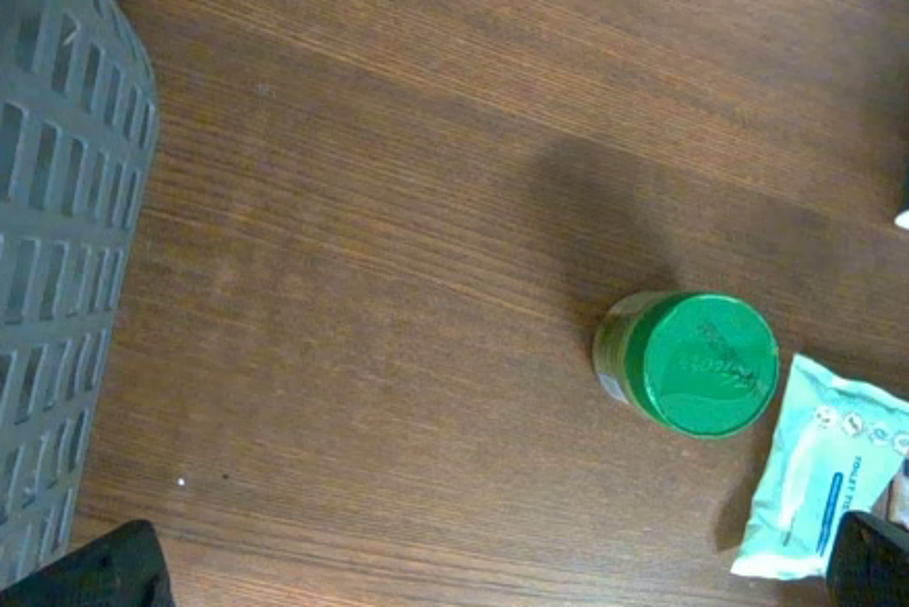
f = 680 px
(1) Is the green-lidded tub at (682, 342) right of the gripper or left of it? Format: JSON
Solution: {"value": "right"}
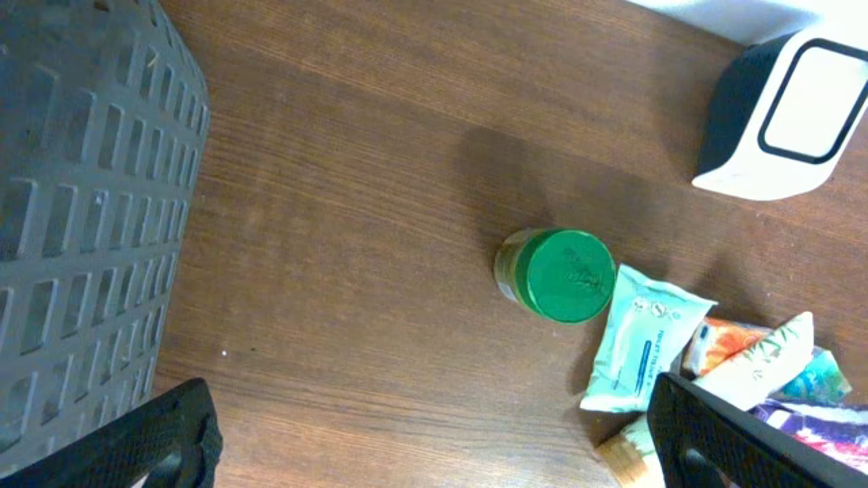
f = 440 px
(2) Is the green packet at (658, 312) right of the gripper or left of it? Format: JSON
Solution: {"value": "right"}
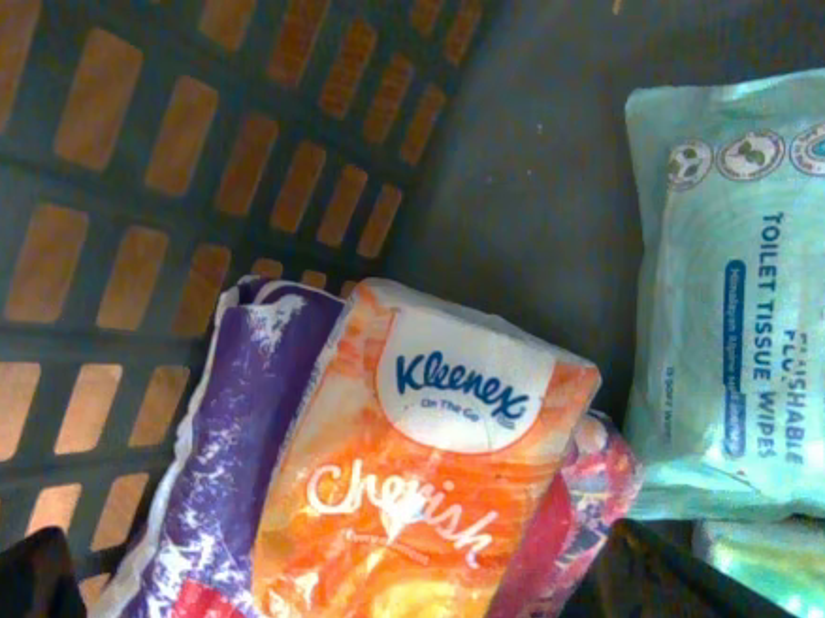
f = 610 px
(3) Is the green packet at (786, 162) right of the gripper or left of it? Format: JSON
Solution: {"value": "right"}
